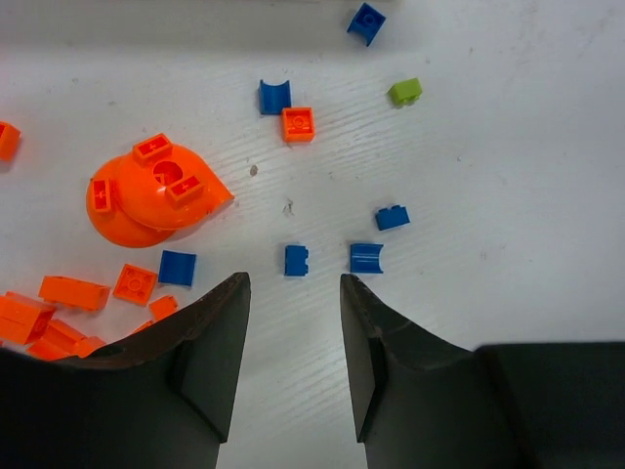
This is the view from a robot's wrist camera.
The direction the small orange lego at (135, 283) must move sideways to be horizontally centred in the image is right.
The lime green lego at (406, 92) sits, compared with the blue brick at (177, 271), to the right in the photo.
the on-screen vertical direction for getting the small orange lego at (135, 283) to the lime green lego at (406, 92) is up
For the lime green lego at (406, 92) versus the blue brick at (177, 271) in the camera frame, the vertical direction is up.
